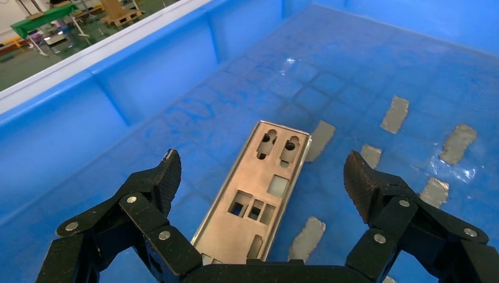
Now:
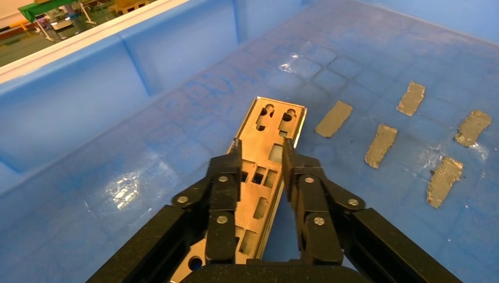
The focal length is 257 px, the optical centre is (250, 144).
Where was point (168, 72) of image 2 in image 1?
[145, 100]
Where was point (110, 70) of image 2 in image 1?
[83, 106]
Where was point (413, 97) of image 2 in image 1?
[397, 113]
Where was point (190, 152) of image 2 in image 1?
hidden
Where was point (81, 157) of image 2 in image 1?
[59, 195]
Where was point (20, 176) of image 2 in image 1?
out of view
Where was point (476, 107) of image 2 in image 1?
[461, 121]
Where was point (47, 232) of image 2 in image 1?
[21, 282]
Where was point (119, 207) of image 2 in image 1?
hidden
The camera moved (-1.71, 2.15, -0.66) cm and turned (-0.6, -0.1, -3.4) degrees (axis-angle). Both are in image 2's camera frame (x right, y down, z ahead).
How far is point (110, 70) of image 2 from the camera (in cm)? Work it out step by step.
Match in image 1: (83, 106)
Lens distortion: small
Corrected for the turn = (83, 106) rotated by (0.6, 0.1, 3.4) degrees = (86, 93)
Disparity in x = 86 − 110 = -24 px
Pixels from centre = 86 − 250 = -164 px
Depth = (focal length × move right − pixels from centre × move ahead) ÷ disparity = (257 × (-1.71) − (-164) × (-0.66)) ÷ (-24) = (-439.47 − 108.24) ÷ (-24) = -547.71 ÷ (-24) = 22.8 cm
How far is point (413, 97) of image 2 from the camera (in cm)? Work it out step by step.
Match in image 1: (397, 113)
Lens distortion: small
Corrected for the turn = (397, 113) rotated by (0.6, 0.1, 3.4) degrees = (399, 119)
Disparity in y = 119 − 97 = 22 px
Pixels from centre = 119 − 144 = -25 px
Depth = (focal length × move down − pixels from centre × move ahead) ÷ disparity = (257 × 2.15 − (-25) × (-0.66)) ÷ 22 = (552.55 − 16.5) ÷ 22 = 536.05 ÷ 22 = 24.4 cm
